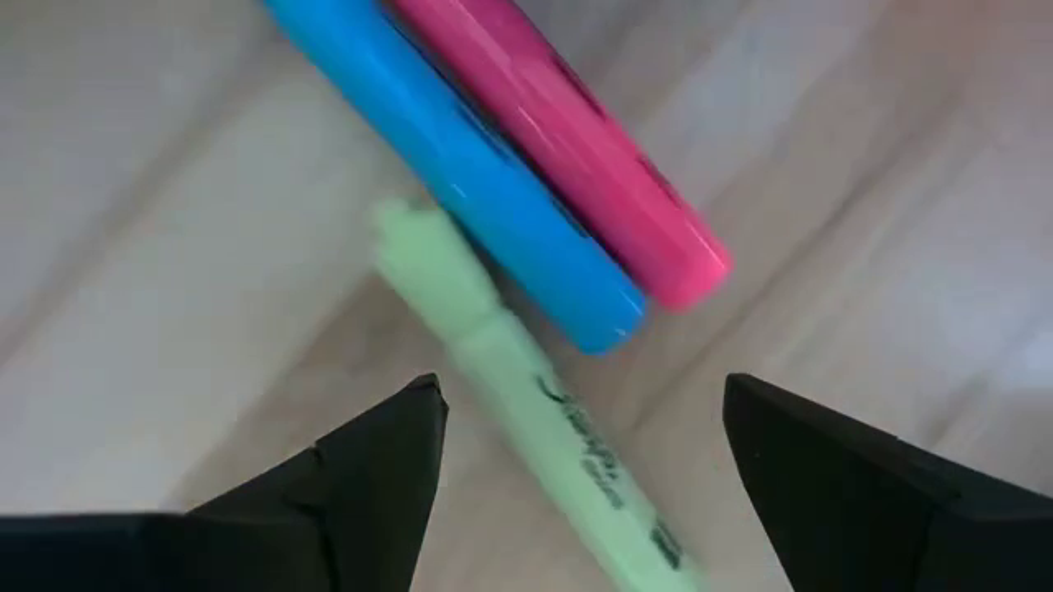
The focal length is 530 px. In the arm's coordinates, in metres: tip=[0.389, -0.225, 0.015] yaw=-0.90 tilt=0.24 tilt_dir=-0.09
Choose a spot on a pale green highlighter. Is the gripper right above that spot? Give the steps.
Pale green highlighter: at (527, 410)
Spot straight below the gripper: (571, 382)
Offset right in the image: about -0.010 m
Offset up in the image: about -0.005 m
Image right, in the arm's axes = (cos(yaw), sin(yaw)) = (cos(-0.90), sin(-0.90)) = (0.622, -0.783)
Image up, in the arm's axes = (-sin(yaw), cos(yaw)) = (0.783, 0.622)
Move = offset right * image right + offset up * image up = -0.010 * (0.622, -0.783) + (-0.005) * (0.783, 0.622) = (-0.010, 0.005) m
New position = tip + move = (0.389, -0.225) + (-0.010, 0.005) = (0.379, -0.220) m
Distance to move = sqrt((-0.010)^2 + 0.005^2) = 0.011 m
Lined up (within 0.02 m)? 0.011 < 0.02, so yes
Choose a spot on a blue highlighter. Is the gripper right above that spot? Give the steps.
Blue highlighter: at (453, 173)
Spot straight below the gripper: (571, 382)
Offset right in the image: about -0.024 m
Offset up in the image: about 0.045 m
Image right, in the arm's axes = (cos(yaw), sin(yaw)) = (cos(-0.90), sin(-0.90)) = (0.622, -0.783)
Image up, in the arm's axes = (-sin(yaw), cos(yaw)) = (0.783, 0.622)
Move = offset right * image right + offset up * image up = -0.024 * (0.622, -0.783) + 0.045 * (0.783, 0.622) = (0.020, 0.047) m
New position = tip + move = (0.389, -0.225) + (0.020, 0.047) = (0.409, -0.178) m
Distance to move = sqrt(0.020^2 + 0.047^2) = 0.051 m
Lined up (within 0.02 m)? 0.051 >= 0.02, so no
